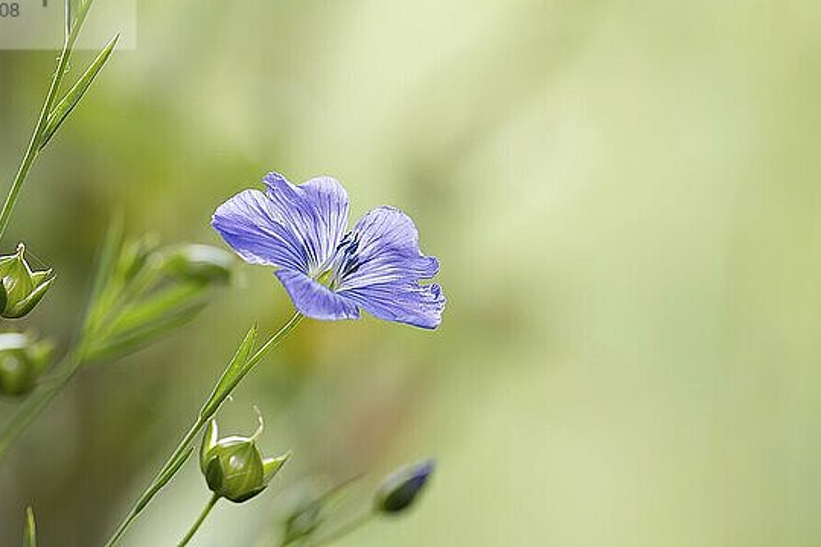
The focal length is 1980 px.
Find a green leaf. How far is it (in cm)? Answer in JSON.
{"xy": [148, 320], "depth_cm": 24.2}
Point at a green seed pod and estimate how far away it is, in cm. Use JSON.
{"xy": [236, 465], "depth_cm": 19.8}
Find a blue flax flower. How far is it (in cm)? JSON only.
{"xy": [334, 252], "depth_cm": 21.2}
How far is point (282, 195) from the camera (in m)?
0.208
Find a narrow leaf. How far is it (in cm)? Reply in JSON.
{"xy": [76, 93], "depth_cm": 18.5}
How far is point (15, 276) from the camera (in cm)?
18.9
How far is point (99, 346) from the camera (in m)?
0.227
